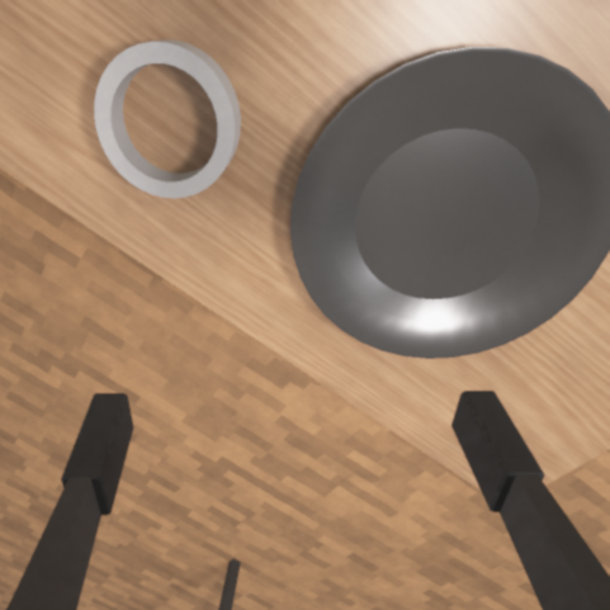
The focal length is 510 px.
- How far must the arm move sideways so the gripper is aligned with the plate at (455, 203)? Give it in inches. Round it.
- 5 in right
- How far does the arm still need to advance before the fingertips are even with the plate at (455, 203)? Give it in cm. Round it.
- 27 cm
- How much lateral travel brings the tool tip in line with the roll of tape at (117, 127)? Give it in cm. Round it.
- 11 cm left
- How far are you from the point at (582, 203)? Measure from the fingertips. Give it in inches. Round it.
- 13 in
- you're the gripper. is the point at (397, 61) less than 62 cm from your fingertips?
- Yes
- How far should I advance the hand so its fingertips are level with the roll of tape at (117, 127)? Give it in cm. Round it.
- 30 cm
